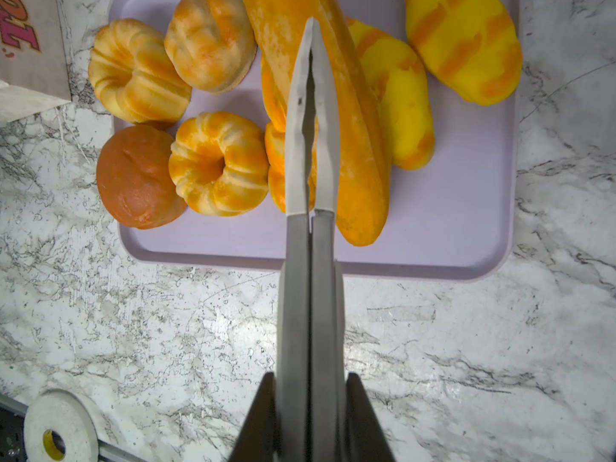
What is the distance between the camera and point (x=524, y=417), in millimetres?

Roughly 231 mm.

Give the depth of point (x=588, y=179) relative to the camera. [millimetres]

Maybe 205 mm.

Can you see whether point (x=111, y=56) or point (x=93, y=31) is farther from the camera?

Point (x=93, y=31) is more distant.

